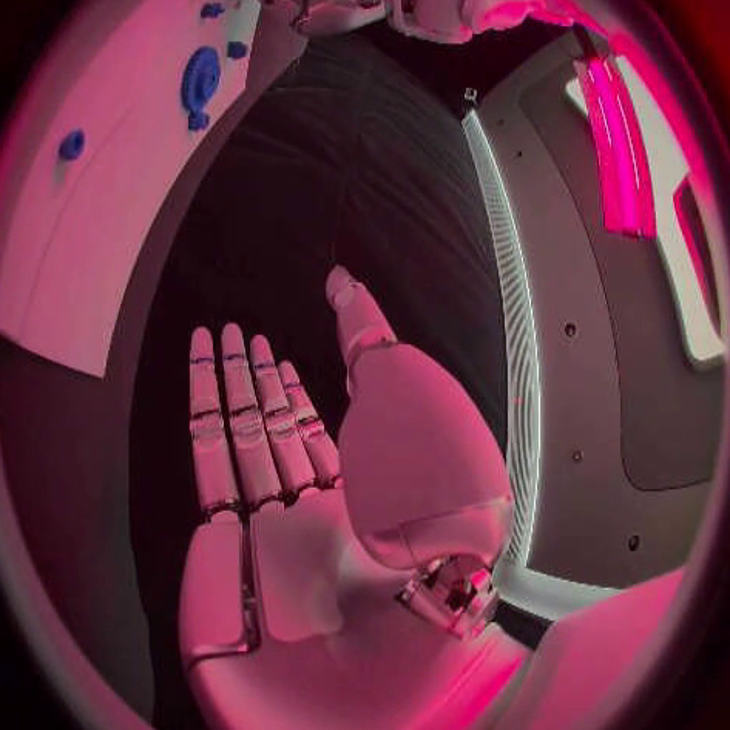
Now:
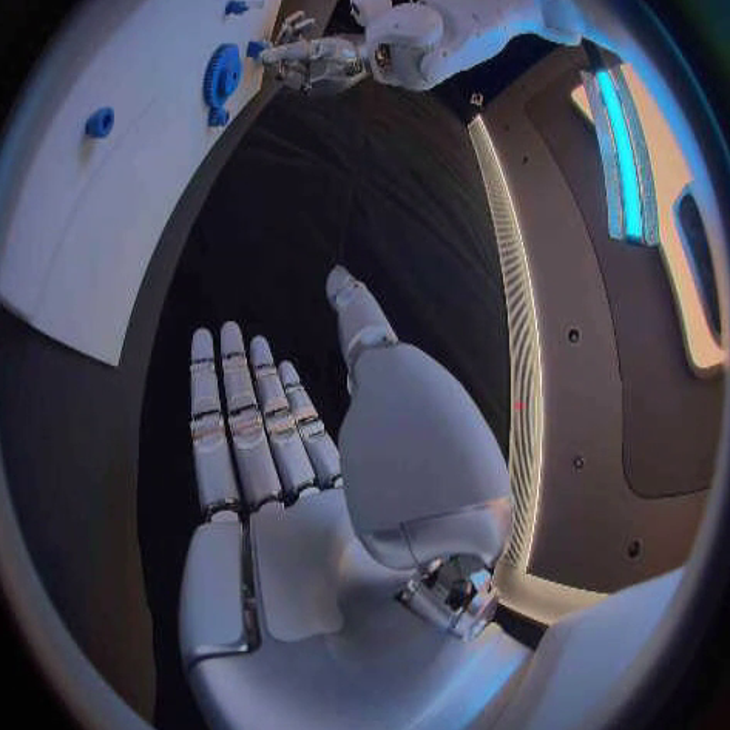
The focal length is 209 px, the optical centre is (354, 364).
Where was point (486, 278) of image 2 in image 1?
[483, 275]
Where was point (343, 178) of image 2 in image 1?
[336, 176]
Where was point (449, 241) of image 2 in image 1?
[445, 238]
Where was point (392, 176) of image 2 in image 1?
[386, 174]
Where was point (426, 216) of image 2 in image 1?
[421, 214]
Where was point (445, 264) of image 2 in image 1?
[440, 262]
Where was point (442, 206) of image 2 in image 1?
[437, 203]
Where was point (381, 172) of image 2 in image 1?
[375, 169]
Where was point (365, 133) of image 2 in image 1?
[358, 131]
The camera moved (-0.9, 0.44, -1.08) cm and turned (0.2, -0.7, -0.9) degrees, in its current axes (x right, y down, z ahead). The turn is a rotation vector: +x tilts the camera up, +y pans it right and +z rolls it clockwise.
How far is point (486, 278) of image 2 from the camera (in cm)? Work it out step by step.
Match in image 1: (483, 275)
Lens distortion: too large to triangulate
Depth ≈ 109.2 cm
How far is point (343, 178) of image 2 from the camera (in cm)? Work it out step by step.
Match in image 1: (336, 176)
Lens distortion: too large to triangulate
Depth ≈ 73.7 cm
